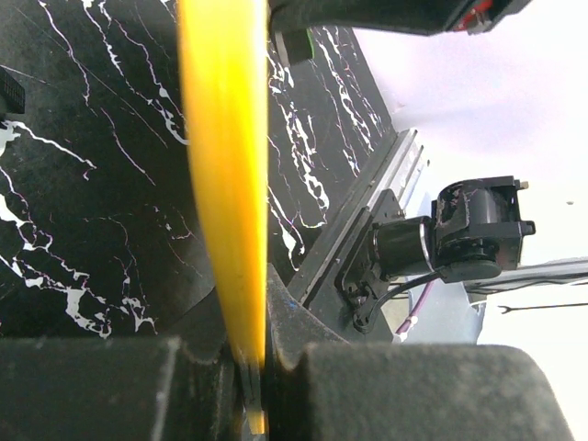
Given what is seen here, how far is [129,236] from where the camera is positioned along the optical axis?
22.0cm

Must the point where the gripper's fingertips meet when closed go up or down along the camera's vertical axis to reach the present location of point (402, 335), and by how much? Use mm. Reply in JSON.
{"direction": "down", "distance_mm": 116}

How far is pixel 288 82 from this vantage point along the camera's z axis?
397mm

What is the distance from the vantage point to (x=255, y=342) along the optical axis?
0.230 ft

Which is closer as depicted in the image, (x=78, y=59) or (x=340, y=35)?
(x=78, y=59)

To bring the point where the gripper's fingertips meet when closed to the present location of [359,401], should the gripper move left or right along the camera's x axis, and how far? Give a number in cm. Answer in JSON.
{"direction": "right", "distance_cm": 2.1}

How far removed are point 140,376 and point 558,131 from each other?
705 millimetres

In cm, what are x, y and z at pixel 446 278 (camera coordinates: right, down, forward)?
(14.8, 5.7, 40.4)

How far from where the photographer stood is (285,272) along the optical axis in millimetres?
330

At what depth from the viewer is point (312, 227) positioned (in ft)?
1.24

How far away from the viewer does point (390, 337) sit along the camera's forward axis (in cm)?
45.5

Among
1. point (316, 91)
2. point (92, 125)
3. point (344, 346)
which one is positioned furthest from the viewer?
point (316, 91)

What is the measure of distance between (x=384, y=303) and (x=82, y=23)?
0.38m

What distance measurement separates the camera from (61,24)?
0.697 ft

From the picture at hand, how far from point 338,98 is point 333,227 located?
168mm

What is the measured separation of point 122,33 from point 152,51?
2.2 centimetres

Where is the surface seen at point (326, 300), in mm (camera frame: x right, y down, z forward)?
(29, 74, 372)

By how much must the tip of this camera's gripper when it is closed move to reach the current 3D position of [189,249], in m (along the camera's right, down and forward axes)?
(-0.052, 0.000, 0.106)

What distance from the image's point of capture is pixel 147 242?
9.04 inches

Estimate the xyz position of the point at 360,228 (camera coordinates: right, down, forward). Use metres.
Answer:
(0.072, 0.009, 0.447)

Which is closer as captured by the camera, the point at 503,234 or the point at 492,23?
the point at 492,23

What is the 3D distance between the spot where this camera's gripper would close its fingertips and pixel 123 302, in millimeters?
102

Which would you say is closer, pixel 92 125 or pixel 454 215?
pixel 92 125

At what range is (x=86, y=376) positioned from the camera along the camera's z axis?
30 millimetres

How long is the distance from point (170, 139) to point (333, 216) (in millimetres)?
204

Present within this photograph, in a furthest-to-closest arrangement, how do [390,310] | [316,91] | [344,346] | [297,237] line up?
[390,310] → [316,91] → [297,237] → [344,346]

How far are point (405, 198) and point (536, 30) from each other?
0.881ft
